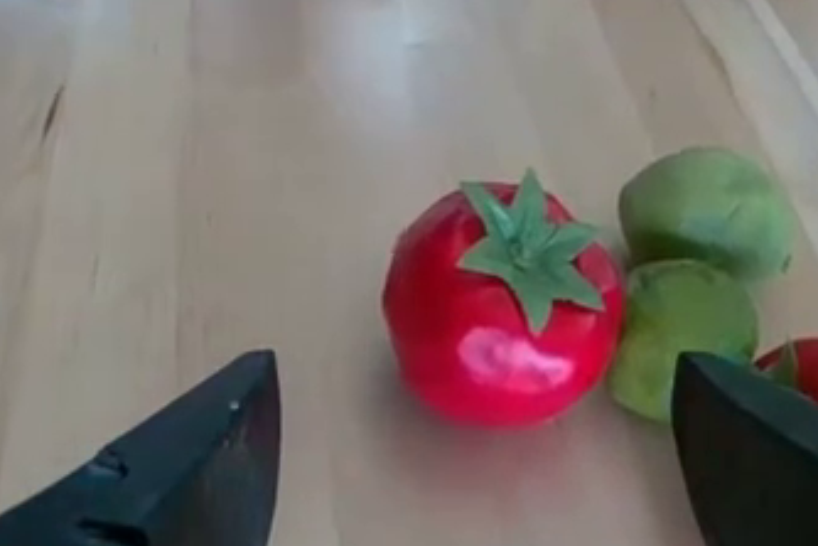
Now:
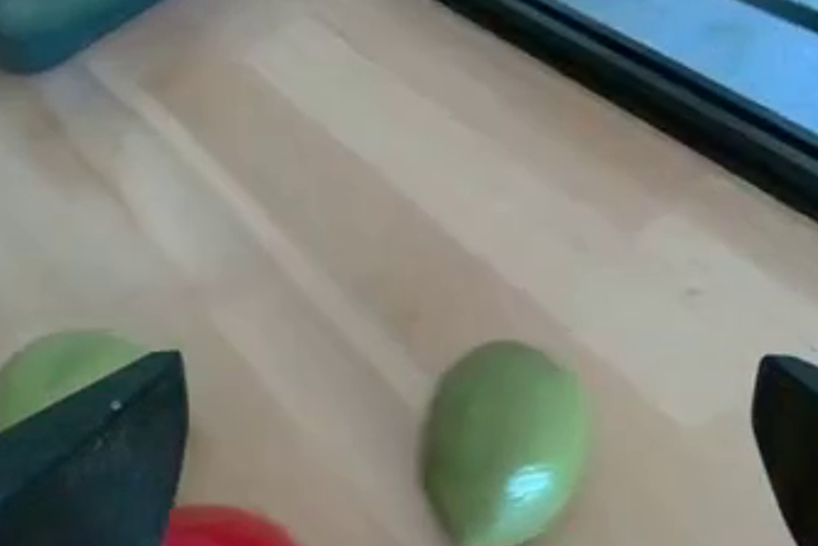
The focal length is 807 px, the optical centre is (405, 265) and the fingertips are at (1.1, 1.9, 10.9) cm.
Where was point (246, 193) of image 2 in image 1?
out of view
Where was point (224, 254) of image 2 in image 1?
[817, 161]
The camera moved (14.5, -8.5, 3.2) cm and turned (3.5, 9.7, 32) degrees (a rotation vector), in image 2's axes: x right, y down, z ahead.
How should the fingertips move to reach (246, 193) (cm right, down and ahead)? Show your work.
Match in image 1: out of view, so can't triangulate
Depth: about 34.7 cm
Right of the camera = (x - centre x) * depth / focal length = (246 - 405) * 34.7 / 807 = -6.8 cm
Down from the camera = (y - centre y) * depth / focal length = (193 - 265) * 34.7 / 807 = -3.1 cm
Offset = (right, down, depth) - fingertips = (-6.8, -3.1, 34.7) - (1.1, 1.9, 10.9) = (-7.9, -5.0, 23.8) cm
Between the fingers? no
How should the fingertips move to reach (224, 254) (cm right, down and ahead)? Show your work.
Match in image 1: (817, 161)
Lens distortion: small
Corrected for the turn = (817, 161) rotated by (-3.5, -9.7, -32) degrees = (566, 61)
Parallax in x = 566 - 224 = 342 px
Pixels from centre = 566 - 405 = 161 px
Depth = (focal length * move right - pixels from centre * move ahead) / parallax = (807 * 14.5 - 161 * 3.2) / 342 = (11701.5 - 515.2) / 342 = 11186.3 / 342 = 32.7 cm
Right of the camera = (x - centre x) * depth / focal length = (224 - 405) * 32.7 / 807 = -7.3 cm
Down from the camera = (y - centre y) * depth / focal length = (254 - 265) * 32.7 / 807 = -0.4 cm
Offset = (right, down, depth) - fingertips = (-7.3, -0.4, 32.7) - (1.1, 1.9, 10.9) = (-8.4, -2.3, 21.8) cm
Between the fingers? no
